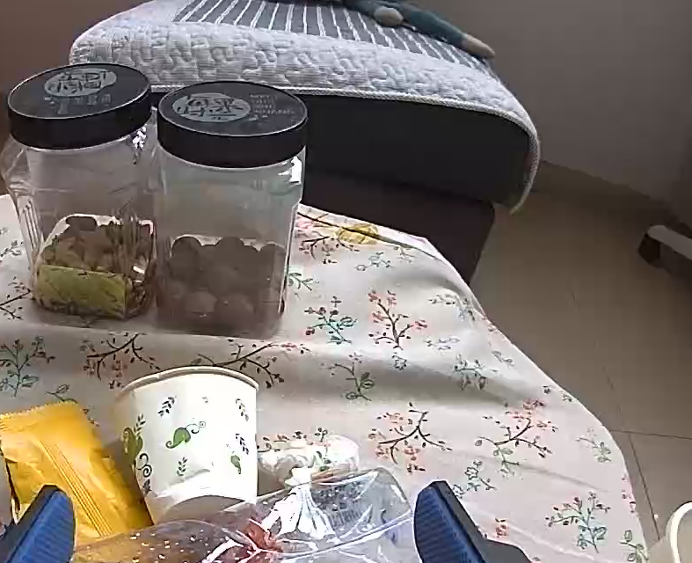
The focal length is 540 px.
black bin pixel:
not in this picture
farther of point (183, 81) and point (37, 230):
point (183, 81)
